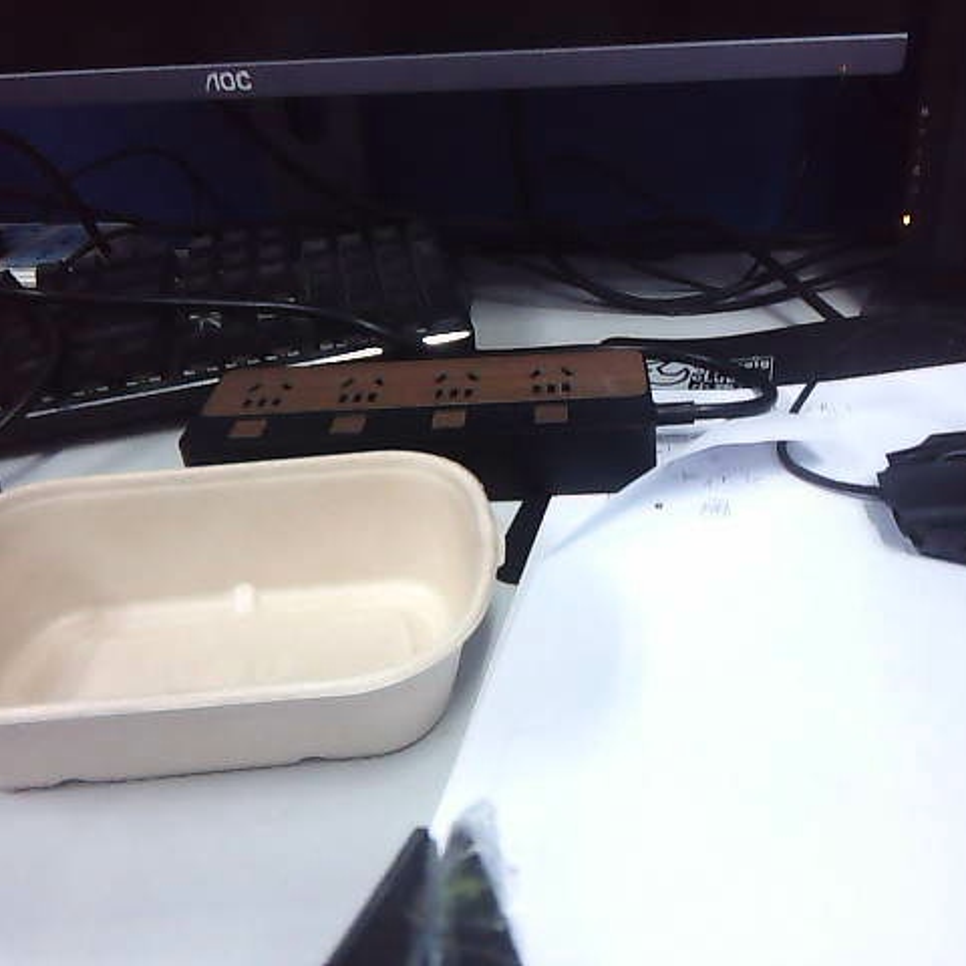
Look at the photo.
How far to the left or right of where the gripper is pointing is the power strip near (542, 423)? [mm]
11 mm to the right.
Determine the axial distance between the fingertips and the power strip near (542, 423). [mm]
About 263 mm along the axis.
If the gripper were to line up with the paper sheet near (769, 735), would it shift left or right?
Right, I think.
Robot, how far forward along the gripper's axis is the paper sheet near (769, 735) from your fingertips? [mm]
About 129 mm, forward only.
